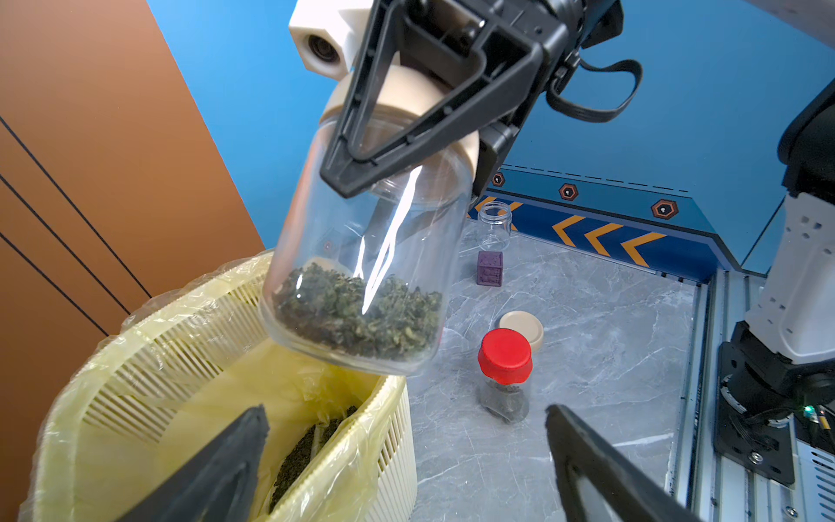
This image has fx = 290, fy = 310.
In the picture, is the cream slatted bin at 178,343 further left or further right than the jar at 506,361?
A: right
B: left
=> B
Compared with the beige lid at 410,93, is the cream slatted bin at 178,343 on the right or the left in the picture?
A: left
B: right
=> A
If someone dragged the jar to the beige lid, would that drag bring the object closer to the camera or farther from it?
A: farther
B: closer
=> B
The cream slatted bin at 178,343 stays put; to reach it, must the beige lid move farther from the camera or closer to it?
A: farther
B: closer
=> A
